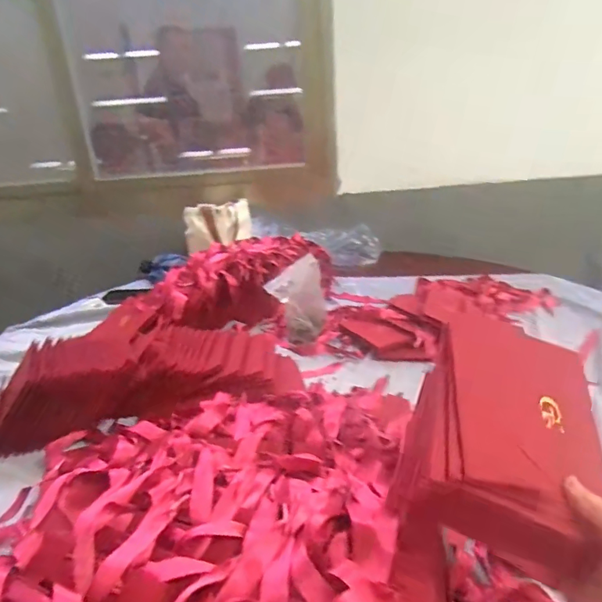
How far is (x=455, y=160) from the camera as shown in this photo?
4.766ft

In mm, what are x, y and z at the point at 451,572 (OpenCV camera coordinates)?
(138, 250, 419)

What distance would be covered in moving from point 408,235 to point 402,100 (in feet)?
1.381

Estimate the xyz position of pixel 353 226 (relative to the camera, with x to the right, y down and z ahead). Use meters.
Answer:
(0.172, -0.245, 1.505)

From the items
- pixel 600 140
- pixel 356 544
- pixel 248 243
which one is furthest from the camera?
pixel 600 140

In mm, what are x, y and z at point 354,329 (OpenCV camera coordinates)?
(105, 57, 902)

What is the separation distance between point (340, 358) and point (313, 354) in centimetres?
5.9

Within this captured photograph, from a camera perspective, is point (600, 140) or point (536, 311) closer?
point (536, 311)

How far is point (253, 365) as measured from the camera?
69.2 cm

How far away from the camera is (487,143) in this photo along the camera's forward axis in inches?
56.07

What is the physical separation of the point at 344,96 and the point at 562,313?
35.57 inches

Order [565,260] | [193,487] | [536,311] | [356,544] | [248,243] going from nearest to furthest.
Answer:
1. [356,544]
2. [193,487]
3. [536,311]
4. [248,243]
5. [565,260]

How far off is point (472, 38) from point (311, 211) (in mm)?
701

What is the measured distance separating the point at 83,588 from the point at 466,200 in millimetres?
1430

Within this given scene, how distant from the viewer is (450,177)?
1.466m

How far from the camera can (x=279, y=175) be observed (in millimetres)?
1531

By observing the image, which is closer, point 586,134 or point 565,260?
point 586,134

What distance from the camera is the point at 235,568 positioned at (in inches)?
14.27

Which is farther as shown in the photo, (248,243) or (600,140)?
(600,140)

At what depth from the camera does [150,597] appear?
361mm

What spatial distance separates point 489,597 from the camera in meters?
0.409

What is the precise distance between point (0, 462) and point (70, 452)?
0.378 ft

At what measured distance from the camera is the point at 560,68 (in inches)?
51.58
